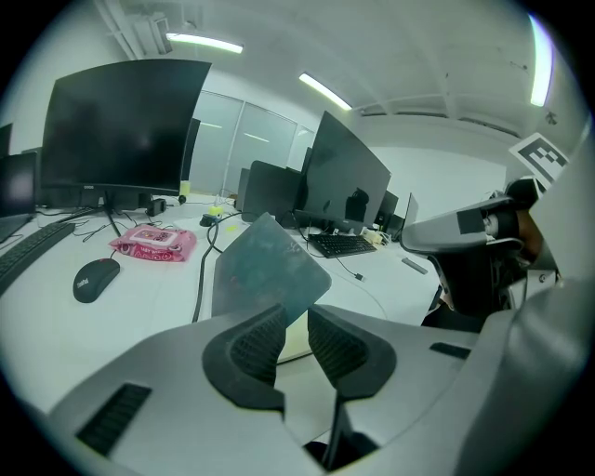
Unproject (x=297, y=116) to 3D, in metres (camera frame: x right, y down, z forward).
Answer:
(0.007, -2.748, 2.709)

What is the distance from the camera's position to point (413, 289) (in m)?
0.397

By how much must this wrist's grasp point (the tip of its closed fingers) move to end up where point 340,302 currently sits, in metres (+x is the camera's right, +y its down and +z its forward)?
(0.085, 0.089, 0.164)

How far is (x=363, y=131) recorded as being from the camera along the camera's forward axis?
3.335 metres

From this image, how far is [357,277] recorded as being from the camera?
1.266ft

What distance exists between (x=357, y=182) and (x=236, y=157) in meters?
2.719

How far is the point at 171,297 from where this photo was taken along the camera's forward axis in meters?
0.161

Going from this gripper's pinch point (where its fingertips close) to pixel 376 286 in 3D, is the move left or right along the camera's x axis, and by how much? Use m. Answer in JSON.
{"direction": "right", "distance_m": 0.228}

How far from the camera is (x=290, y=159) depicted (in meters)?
3.050

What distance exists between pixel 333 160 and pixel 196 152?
2.838 meters

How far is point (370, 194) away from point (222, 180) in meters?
2.749

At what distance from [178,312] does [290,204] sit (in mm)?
538

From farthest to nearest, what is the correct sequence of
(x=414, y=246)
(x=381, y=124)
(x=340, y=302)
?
1. (x=381, y=124)
2. (x=340, y=302)
3. (x=414, y=246)

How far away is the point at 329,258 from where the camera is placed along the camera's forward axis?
1.552 ft

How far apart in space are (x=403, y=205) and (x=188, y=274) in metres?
3.482

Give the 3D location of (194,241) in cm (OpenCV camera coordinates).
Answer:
(-25.0, 1.5, 30.2)

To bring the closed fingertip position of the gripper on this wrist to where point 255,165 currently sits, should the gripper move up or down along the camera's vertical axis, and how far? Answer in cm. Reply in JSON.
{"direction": "up", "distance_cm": 31.3}

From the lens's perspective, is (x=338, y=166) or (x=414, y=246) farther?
(x=338, y=166)

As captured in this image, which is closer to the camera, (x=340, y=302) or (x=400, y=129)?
(x=340, y=302)

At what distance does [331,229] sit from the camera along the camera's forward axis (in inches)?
27.59

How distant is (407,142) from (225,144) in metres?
3.956

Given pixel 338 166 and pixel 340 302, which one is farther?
pixel 338 166

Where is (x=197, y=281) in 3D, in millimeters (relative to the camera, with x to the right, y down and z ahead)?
(-175, 82, 213)

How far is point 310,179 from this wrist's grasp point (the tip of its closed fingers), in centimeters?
43.3

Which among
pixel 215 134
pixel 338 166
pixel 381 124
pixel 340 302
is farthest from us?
pixel 381 124

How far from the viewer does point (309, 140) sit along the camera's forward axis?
3.099 metres

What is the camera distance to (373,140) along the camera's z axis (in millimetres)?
3101
